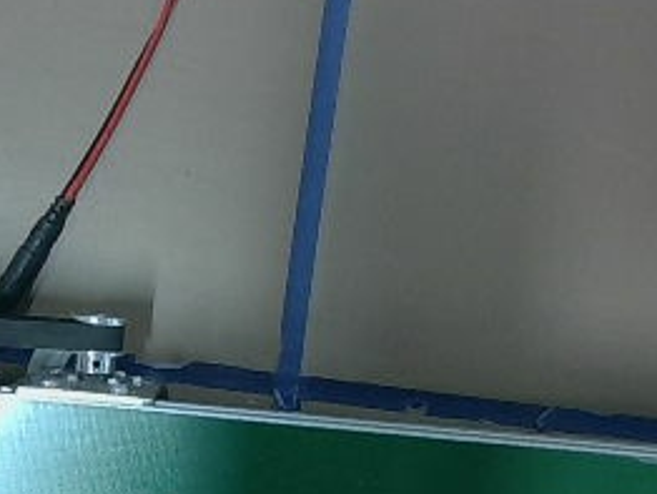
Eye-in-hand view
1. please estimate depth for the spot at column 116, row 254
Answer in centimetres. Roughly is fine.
46 centimetres.
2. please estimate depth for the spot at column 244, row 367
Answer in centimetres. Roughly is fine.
47 centimetres.
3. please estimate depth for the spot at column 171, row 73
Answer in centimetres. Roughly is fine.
46 centimetres.
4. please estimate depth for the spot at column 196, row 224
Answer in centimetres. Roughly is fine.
47 centimetres.
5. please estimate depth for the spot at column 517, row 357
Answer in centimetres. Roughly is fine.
48 centimetres.
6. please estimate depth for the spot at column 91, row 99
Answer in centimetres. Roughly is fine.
46 centimetres.
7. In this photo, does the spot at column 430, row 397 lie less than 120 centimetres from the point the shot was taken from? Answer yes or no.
Yes.
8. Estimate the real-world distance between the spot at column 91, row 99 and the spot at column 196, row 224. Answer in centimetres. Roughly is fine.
6 centimetres.
